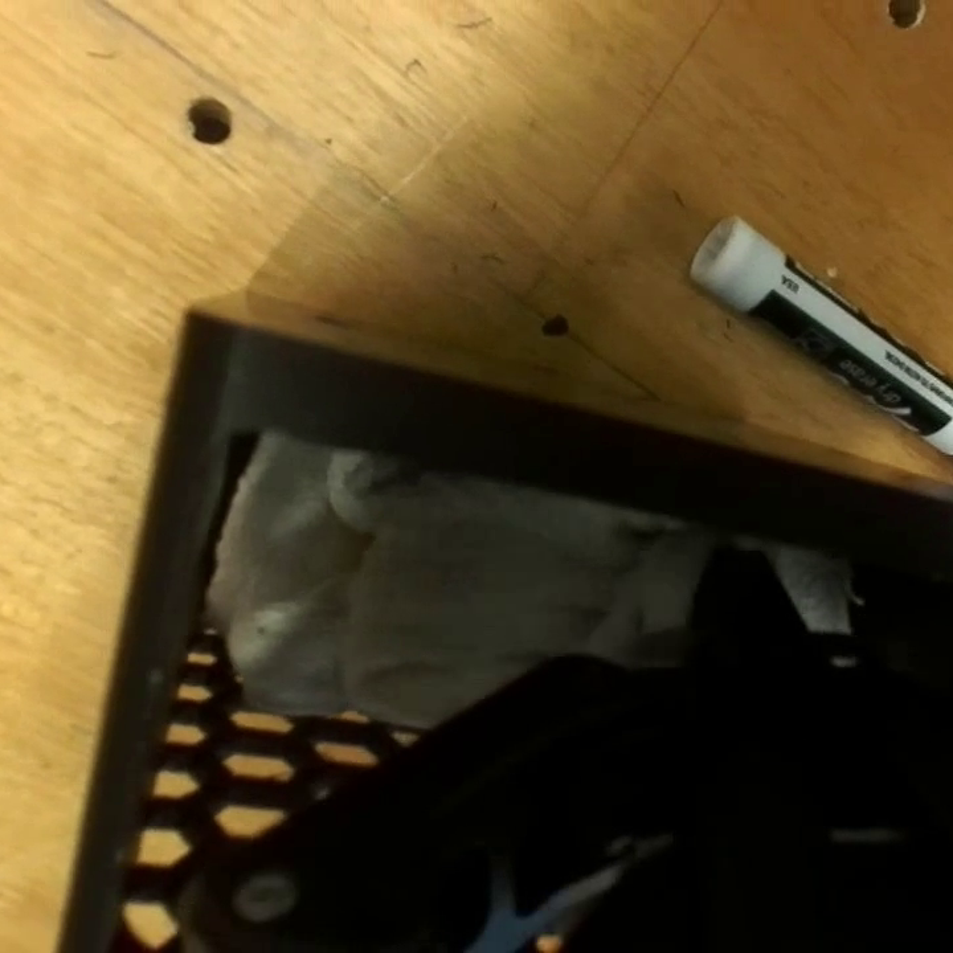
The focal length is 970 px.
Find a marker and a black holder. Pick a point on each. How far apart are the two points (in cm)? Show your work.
Marker: at (872, 364), depth ≈ 24.6 cm
Black holder: at (561, 452), depth ≈ 10.7 cm
Offset across the image ≈ 8.4 cm
Depth offset = 24.6 − 10.7 = 13.9 cm
Distance = √(offset across the image² + depth offset²) = √(8.4² + 13.9²) = 16.2 cm
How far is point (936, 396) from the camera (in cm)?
25.2
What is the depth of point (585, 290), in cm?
24.1
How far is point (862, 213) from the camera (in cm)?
25.6
